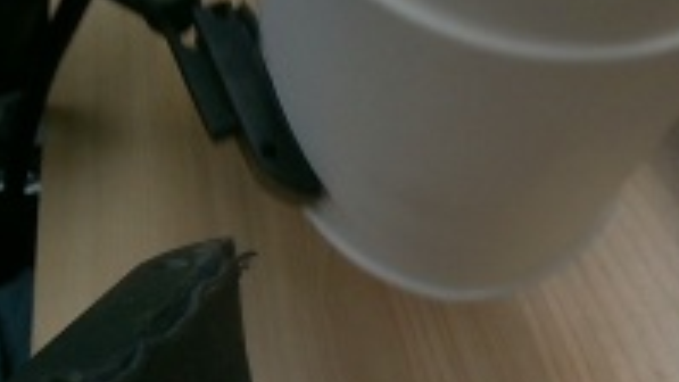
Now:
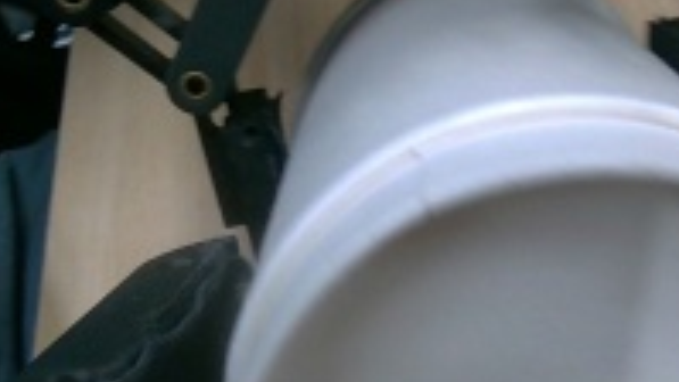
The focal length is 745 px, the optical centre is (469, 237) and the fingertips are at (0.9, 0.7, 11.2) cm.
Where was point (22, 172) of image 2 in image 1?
[4, 308]
